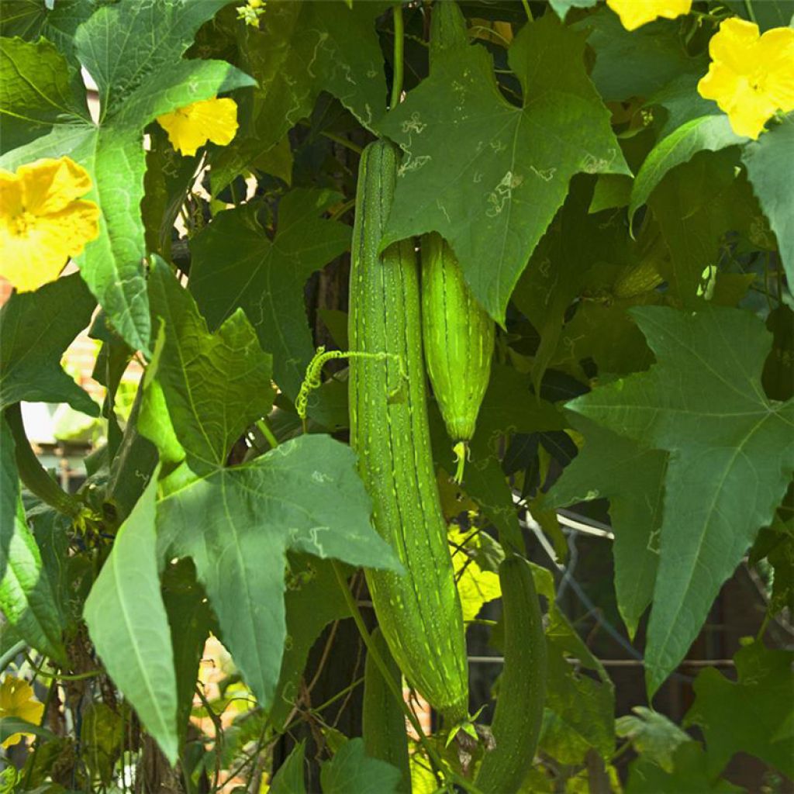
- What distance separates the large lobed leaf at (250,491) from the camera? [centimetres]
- 108.8 centimetres
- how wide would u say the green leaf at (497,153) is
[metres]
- 0.160 metres
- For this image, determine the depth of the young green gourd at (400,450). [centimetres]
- 114.6 centimetres
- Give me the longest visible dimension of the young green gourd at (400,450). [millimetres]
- 362 millimetres
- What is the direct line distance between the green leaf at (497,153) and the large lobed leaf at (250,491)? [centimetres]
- 27.6 centimetres
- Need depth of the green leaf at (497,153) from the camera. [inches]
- 45.5 inches
